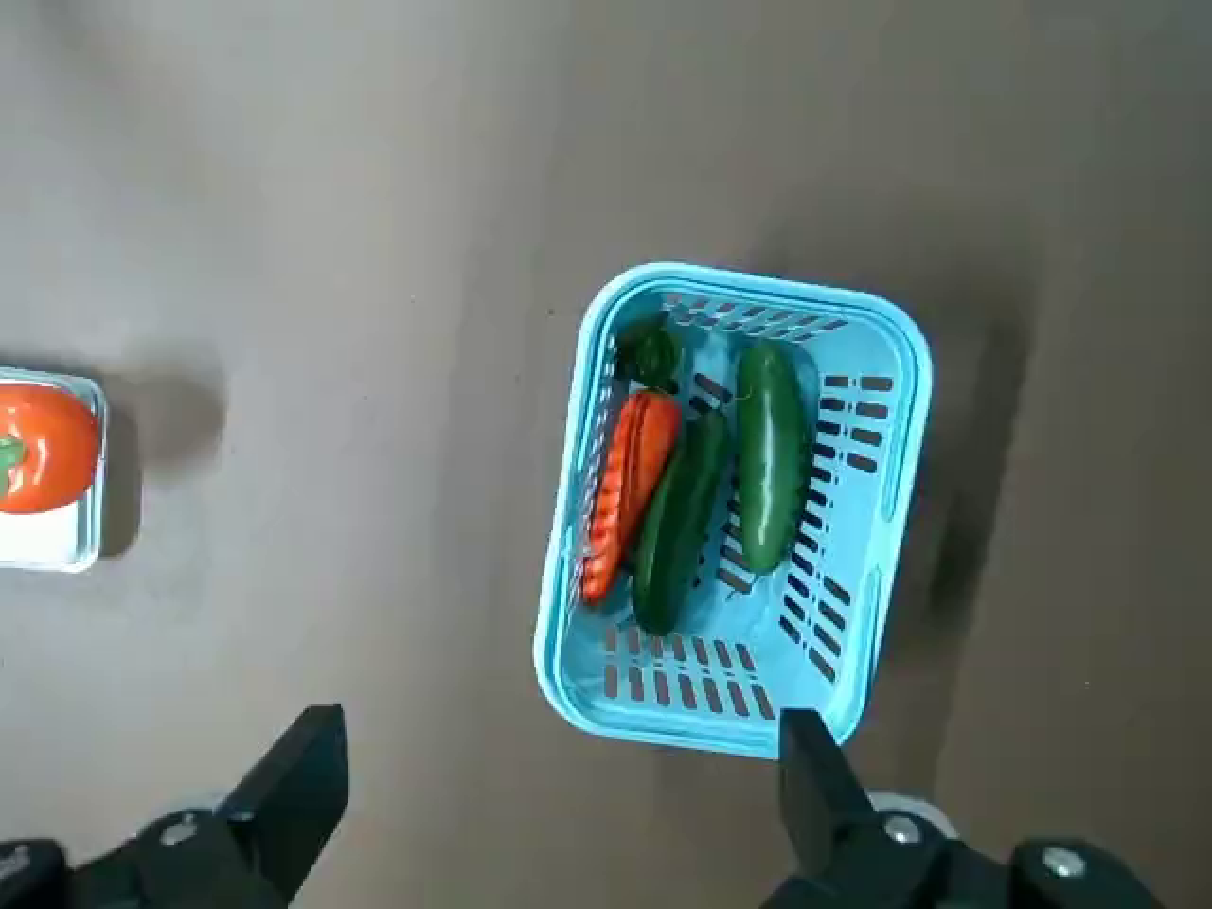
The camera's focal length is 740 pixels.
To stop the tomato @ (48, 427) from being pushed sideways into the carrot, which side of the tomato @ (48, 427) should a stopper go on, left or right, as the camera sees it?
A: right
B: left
A: right
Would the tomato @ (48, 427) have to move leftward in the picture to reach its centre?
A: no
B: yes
A: no
